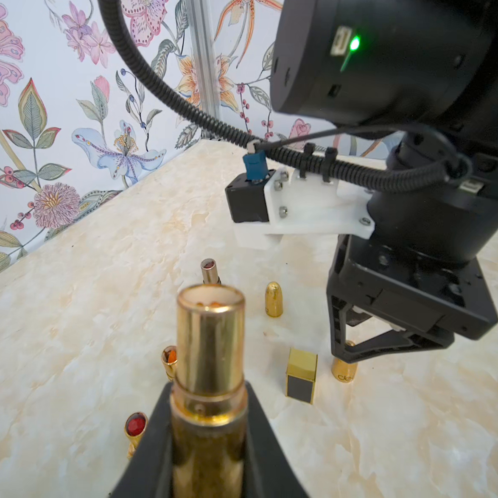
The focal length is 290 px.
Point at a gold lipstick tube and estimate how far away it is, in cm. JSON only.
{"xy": [208, 398], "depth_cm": 6.3}
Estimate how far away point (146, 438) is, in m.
0.06
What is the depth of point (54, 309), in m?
0.38
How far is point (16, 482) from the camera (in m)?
0.24
